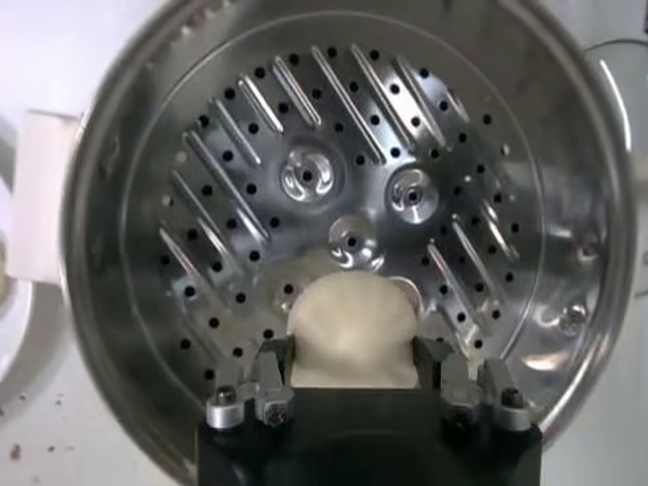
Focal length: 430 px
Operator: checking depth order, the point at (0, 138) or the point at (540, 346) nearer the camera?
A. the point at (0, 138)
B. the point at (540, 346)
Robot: B. the point at (540, 346)
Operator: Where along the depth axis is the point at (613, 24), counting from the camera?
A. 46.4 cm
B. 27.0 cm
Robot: A. 46.4 cm
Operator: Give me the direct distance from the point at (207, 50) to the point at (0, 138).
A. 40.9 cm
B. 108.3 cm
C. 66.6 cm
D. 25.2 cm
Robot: D. 25.2 cm
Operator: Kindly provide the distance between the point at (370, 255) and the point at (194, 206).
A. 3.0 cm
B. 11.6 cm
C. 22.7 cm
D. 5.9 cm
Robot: B. 11.6 cm
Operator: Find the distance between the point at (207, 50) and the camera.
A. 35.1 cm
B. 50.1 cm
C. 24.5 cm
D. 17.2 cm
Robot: C. 24.5 cm
